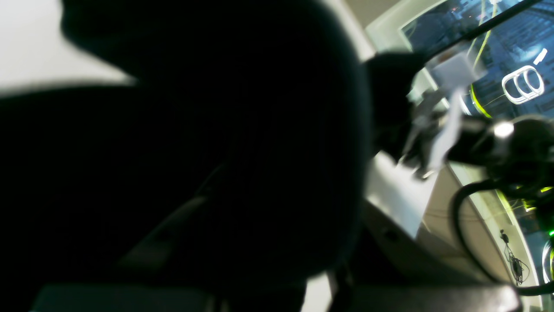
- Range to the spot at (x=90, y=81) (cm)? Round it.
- I'd say 13 centimetres.
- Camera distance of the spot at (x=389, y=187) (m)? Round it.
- 0.31 metres or so.
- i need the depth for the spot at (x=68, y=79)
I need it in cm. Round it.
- The spot at (x=68, y=79) sits about 13 centimetres away.
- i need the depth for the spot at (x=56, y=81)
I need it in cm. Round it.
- 13 centimetres from the camera.
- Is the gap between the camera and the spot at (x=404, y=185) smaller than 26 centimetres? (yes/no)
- No.
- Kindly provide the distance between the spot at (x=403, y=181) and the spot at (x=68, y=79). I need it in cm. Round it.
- Approximately 37 centimetres.
